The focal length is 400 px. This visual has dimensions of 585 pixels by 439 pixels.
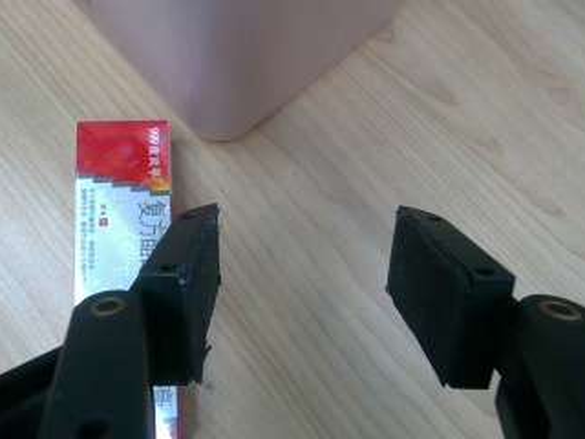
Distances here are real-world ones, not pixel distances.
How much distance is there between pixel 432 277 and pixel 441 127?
164 millimetres

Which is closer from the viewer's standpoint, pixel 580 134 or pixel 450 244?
pixel 450 244

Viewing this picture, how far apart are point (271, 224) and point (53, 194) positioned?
104 millimetres

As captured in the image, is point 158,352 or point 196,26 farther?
point 196,26

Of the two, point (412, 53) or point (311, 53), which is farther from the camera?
point (412, 53)

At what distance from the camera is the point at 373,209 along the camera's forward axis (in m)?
0.208

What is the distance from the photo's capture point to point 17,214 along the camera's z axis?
0.175m

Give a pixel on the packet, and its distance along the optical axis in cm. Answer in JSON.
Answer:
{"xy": [119, 220], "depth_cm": 16.1}

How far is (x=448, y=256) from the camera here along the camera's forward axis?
80mm

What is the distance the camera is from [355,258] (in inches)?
7.88

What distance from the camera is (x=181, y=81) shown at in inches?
5.97

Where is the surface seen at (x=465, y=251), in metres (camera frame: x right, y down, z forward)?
(0.034, 0.006, 0.080)

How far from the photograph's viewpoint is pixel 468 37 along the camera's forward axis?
244 mm

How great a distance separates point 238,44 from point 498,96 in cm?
17.6

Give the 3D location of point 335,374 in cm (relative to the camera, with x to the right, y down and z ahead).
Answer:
(2.0, 7.2, 18.6)

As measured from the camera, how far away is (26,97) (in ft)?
0.614

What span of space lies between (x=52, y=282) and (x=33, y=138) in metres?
0.071

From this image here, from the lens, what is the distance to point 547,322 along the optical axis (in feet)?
0.216
